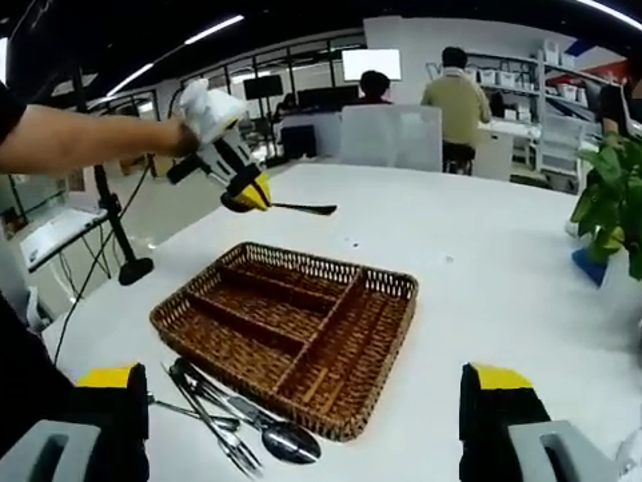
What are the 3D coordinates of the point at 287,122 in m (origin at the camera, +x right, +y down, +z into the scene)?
(-0.542, -2.045, 4.521)

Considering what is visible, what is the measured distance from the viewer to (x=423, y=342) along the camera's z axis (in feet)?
1.214

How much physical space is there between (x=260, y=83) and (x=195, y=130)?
417.9 centimetres

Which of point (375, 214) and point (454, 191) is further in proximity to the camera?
point (454, 191)

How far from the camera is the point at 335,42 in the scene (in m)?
4.354

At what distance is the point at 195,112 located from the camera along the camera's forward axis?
0.311 m

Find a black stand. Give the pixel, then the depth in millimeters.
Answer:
(130,265), 564 millimeters

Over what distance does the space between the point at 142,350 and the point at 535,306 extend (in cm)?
68.9

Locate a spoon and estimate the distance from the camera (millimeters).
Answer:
[290, 442], 247 millimeters

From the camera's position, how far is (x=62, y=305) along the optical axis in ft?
5.349

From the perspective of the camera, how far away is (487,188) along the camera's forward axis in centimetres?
83.9

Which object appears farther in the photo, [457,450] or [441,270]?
[441,270]

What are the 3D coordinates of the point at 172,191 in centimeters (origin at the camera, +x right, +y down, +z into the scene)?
(-232.4, -80.2, 397.7)

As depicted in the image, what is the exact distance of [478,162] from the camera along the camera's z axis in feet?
8.422

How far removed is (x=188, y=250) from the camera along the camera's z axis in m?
0.653

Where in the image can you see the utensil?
[303, 207]

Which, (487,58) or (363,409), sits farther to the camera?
(487,58)

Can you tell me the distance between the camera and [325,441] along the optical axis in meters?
0.252

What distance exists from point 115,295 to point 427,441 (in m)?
0.650

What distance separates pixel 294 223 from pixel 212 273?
28.1 centimetres
